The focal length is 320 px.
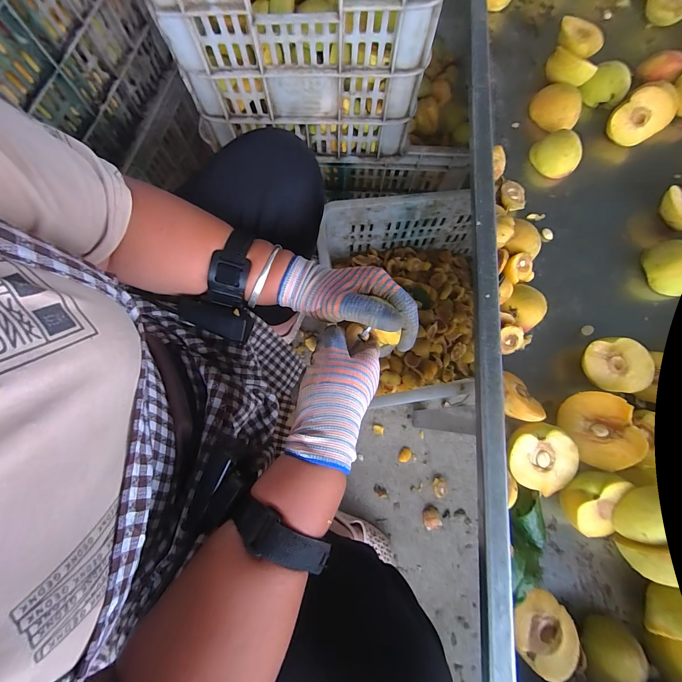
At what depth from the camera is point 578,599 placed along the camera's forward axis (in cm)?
31.0

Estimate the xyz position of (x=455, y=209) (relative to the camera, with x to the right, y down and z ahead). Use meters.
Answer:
(0.215, -0.246, 0.599)

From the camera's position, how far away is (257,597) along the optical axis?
0.656 ft

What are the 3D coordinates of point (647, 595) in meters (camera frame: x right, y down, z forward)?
(0.284, 0.236, 0.296)

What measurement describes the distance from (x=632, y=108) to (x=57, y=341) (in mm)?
655

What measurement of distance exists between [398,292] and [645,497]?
28.3 cm

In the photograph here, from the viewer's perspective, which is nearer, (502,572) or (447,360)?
(502,572)

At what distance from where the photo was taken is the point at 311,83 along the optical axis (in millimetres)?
447

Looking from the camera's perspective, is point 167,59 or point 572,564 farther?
point 167,59

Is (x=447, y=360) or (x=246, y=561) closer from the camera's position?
(x=246, y=561)

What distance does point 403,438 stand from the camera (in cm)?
73.6

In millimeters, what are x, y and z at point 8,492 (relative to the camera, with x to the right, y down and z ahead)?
(-144, 66, 138)

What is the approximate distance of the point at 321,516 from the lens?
0.225 meters

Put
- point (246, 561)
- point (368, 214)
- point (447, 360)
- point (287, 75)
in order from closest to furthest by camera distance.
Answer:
point (246, 561) < point (287, 75) < point (368, 214) < point (447, 360)

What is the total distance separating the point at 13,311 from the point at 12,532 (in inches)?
3.88

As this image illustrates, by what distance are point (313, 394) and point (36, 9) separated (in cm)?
60.2

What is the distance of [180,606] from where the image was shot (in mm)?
205

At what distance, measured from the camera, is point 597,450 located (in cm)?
30.7

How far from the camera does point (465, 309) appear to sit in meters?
0.722

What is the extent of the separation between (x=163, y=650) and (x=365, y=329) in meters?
0.265

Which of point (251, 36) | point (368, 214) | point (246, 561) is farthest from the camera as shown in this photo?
point (368, 214)

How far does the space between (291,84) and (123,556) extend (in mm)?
557

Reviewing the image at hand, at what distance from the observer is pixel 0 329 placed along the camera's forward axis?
0.475 ft
